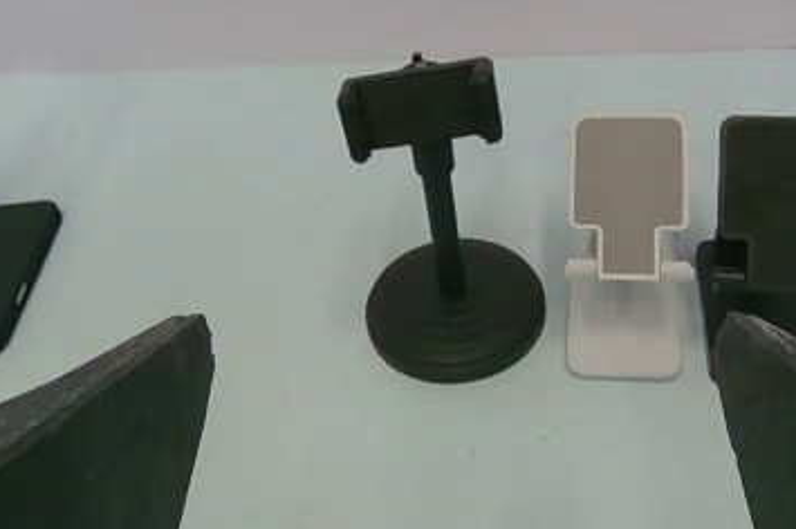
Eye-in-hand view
Operator: Relative to my gripper, is the white stand at 628,160 on the left or the right?
Options: left | right
Robot: right
Operator: my fingertips and the black phone stand at 454,308: how far apart?
Options: 0.385 meters | 2.488 meters | 0.717 meters | 1.335 meters
Robot: 0.385 meters
Operator: How far in front of the end effector tip, along its axis, is the white stand at 628,160?
Options: 0.163 meters | 0.259 meters
Robot: 0.259 meters
